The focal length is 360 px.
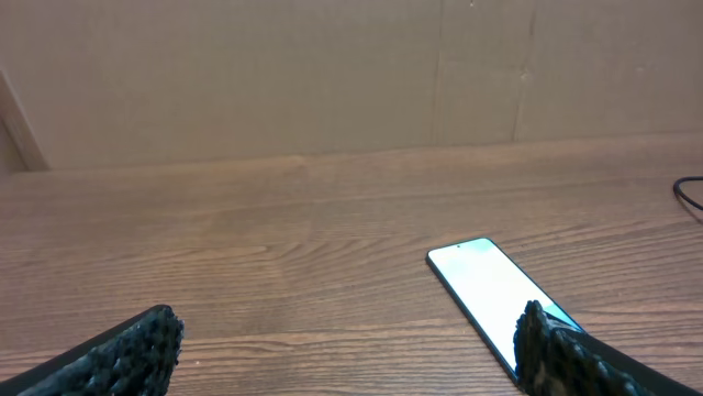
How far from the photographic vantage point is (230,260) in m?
0.385

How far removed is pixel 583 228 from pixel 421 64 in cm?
33.2

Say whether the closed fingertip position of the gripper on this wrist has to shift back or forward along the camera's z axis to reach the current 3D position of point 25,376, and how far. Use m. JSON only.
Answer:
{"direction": "back", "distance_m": 0.036}

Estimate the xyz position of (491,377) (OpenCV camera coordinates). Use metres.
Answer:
(0.101, 0.130, 0.258)

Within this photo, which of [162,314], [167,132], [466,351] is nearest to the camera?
[162,314]

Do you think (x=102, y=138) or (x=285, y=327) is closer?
(x=285, y=327)

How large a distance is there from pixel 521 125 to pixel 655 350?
432 millimetres

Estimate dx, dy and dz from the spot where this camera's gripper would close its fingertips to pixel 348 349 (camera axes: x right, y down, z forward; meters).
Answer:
(-0.002, 0.086, 0.188)

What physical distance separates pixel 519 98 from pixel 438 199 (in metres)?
0.268

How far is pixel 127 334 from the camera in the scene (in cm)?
7.6

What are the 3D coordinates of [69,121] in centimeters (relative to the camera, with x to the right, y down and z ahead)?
(-46.4, -12.6, 58.0)

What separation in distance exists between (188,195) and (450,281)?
386 mm

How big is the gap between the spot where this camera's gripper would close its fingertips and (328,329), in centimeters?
22.1

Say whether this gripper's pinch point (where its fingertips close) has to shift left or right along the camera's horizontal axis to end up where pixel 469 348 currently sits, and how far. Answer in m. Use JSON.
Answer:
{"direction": "right", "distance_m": 0.093}

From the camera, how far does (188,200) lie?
50.3 centimetres

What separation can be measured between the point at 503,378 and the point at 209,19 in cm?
57.1

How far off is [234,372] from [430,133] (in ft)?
1.585

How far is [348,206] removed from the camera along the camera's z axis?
47.1 centimetres

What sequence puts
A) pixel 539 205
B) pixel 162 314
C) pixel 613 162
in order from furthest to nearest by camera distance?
pixel 613 162
pixel 539 205
pixel 162 314

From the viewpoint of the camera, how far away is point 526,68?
57.6 cm

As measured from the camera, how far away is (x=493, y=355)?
0.894 ft

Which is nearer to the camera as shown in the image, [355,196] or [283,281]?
[283,281]

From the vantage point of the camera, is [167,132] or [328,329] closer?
[328,329]

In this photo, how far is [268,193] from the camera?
511 millimetres

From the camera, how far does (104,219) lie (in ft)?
1.542

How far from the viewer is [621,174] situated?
1.681 feet

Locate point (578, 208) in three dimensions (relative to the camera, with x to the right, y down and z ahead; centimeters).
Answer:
(28.1, 1.2, 44.2)
